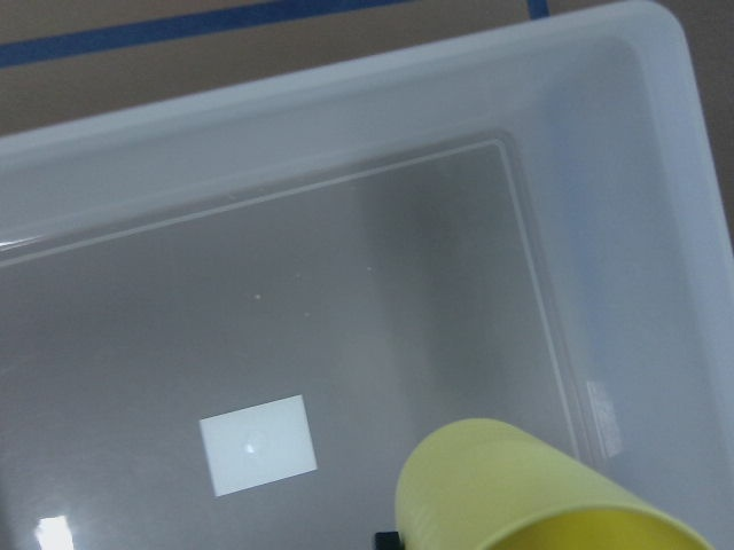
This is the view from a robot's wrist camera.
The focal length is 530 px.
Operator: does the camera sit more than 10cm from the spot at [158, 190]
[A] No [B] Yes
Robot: [B] Yes
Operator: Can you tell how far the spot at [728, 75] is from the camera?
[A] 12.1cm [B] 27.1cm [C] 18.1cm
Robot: [B] 27.1cm
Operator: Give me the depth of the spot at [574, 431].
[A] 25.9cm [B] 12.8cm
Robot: [A] 25.9cm
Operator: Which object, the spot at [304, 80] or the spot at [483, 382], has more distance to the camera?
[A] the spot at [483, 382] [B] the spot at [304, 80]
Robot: [A] the spot at [483, 382]
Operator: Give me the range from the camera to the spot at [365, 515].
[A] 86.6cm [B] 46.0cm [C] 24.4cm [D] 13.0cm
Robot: [C] 24.4cm
